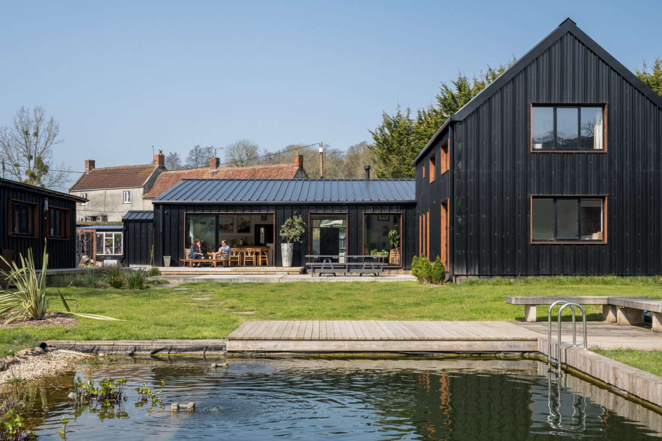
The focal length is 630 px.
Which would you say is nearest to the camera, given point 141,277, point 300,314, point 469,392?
point 469,392

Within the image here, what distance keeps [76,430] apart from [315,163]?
54.3m

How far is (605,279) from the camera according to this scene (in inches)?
681

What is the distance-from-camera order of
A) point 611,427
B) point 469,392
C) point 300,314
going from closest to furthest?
point 611,427, point 469,392, point 300,314

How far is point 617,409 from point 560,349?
1.73 meters

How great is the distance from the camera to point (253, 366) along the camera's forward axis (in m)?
7.66

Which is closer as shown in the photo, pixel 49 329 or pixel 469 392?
pixel 469 392

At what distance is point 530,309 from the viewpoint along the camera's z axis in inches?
418

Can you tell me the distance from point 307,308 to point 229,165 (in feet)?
166

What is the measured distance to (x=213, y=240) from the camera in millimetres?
25609

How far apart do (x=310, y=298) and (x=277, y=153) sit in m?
48.1

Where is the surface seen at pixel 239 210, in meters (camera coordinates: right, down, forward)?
(-3.58, -0.37, 24.88)

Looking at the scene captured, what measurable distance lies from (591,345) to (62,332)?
723 centimetres

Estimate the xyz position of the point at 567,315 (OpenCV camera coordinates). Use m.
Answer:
(4.34, 1.75, 11.62)

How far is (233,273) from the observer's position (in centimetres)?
2241

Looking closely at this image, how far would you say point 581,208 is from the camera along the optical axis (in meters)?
18.2

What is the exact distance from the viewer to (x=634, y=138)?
18203mm

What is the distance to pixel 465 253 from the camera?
1778cm

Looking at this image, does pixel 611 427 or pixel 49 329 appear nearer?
pixel 611 427

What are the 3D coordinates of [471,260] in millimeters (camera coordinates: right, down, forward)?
(3932, 1115, 17781)

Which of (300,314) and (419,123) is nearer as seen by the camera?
(300,314)

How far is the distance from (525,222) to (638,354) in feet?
36.0

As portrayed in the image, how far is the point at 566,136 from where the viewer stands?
59.6 ft
